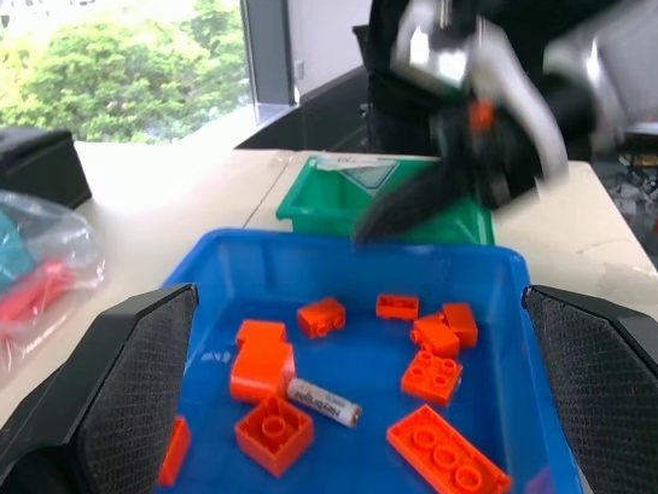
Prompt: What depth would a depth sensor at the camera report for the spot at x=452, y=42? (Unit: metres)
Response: 0.252 meters

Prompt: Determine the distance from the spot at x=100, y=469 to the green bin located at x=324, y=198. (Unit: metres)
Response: 0.394 meters

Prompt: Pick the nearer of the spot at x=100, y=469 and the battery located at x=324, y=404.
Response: the spot at x=100, y=469

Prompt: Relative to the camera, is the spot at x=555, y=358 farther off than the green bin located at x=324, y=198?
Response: no

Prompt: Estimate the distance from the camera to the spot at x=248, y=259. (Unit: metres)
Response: 0.356 meters

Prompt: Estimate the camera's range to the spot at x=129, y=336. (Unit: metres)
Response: 0.069 meters

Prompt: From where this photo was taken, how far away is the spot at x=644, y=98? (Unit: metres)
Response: 0.222 meters

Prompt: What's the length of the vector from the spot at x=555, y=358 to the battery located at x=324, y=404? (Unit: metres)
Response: 0.202 meters

